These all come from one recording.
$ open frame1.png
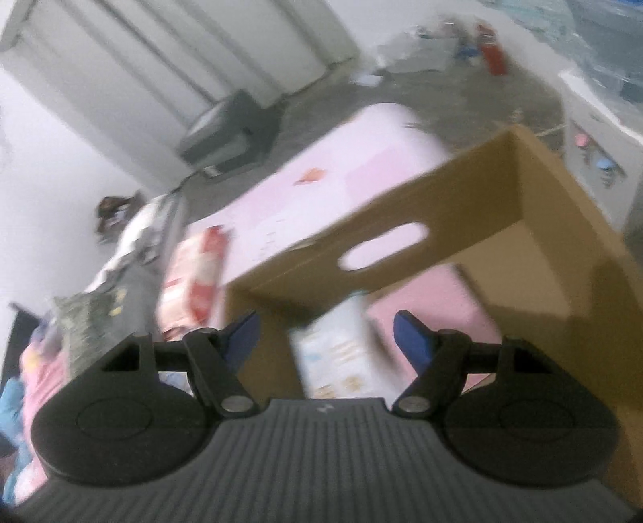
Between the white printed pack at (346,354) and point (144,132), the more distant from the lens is point (144,132).
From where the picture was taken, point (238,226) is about 54.7 cm away.
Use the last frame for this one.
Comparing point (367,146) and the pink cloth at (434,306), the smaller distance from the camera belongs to the pink cloth at (434,306).
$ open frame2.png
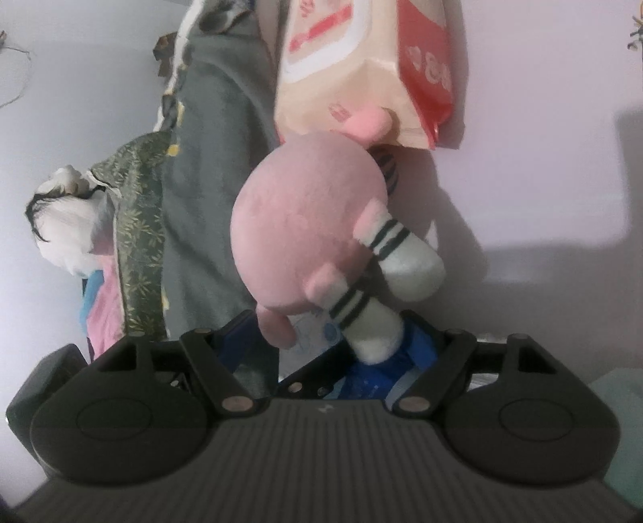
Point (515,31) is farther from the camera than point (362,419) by 5.7 cm.
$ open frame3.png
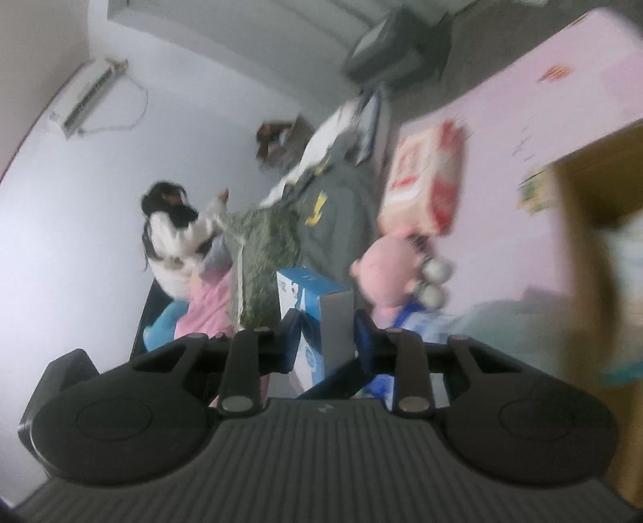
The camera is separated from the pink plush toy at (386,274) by 39.1 cm.
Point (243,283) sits 67.3 cm from the camera.
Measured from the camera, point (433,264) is 37.2 cm away.
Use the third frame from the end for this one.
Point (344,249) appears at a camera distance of 24.2 cm.
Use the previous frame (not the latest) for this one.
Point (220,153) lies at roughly 22.5 cm from the camera.
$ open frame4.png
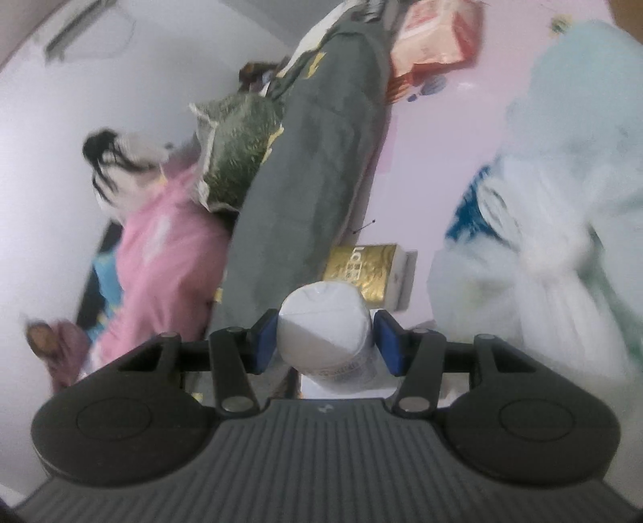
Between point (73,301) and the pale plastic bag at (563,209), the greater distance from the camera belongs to point (73,301).
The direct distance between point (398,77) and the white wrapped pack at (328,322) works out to 37.2 cm.
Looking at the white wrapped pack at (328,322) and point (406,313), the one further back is point (406,313).
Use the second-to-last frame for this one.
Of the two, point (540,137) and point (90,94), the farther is point (90,94).
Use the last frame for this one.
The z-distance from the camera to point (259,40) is 219.9 cm.
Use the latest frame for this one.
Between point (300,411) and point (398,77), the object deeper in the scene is point (398,77).
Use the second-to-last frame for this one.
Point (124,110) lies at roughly 213.4 cm from the camera.
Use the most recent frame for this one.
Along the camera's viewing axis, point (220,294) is 38.5 cm out.
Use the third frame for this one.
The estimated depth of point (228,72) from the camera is 220.7 cm.
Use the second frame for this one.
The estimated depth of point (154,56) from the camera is 186.4 cm.
